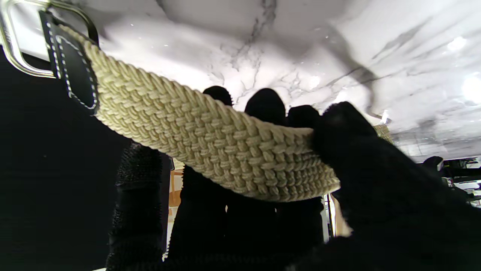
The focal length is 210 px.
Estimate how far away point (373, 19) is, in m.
0.115
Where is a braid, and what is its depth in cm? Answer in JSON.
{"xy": [211, 143], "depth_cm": 8.6}
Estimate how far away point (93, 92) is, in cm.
9.4
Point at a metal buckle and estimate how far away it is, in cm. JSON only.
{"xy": [23, 45], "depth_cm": 12.8}
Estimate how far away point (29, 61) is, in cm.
13.7
